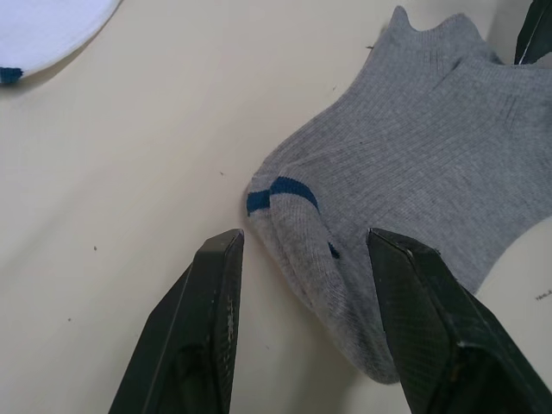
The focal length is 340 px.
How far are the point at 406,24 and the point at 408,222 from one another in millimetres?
136

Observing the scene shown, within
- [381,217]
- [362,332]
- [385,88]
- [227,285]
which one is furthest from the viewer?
[385,88]

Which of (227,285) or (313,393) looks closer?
(227,285)

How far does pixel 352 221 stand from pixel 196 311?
2.98 inches

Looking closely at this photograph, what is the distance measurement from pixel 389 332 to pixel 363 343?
0.015 meters

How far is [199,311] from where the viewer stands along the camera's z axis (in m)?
0.063

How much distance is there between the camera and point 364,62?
7.19 inches

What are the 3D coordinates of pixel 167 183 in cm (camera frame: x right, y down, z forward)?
(-4.4, -0.9, 13.7)

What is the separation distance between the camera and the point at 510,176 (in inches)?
5.99

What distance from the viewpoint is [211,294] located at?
66 millimetres

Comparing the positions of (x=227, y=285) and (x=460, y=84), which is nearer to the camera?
(x=227, y=285)

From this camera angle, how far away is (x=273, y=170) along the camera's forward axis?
13.3 cm

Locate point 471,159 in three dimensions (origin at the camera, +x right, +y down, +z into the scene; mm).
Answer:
(86, -20, 153)

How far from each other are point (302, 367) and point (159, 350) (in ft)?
0.205

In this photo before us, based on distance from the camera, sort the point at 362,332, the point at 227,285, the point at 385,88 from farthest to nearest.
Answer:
the point at 385,88, the point at 362,332, the point at 227,285

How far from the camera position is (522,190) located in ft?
0.492

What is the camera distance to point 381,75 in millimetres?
173

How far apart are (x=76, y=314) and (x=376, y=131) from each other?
0.136 metres

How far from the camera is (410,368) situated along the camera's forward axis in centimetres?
7.1

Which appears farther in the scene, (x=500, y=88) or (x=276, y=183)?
(x=500, y=88)

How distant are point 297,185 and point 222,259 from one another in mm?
54

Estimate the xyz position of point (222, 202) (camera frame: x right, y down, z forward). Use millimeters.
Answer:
(-21, -1, 132)

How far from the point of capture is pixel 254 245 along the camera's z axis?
124mm
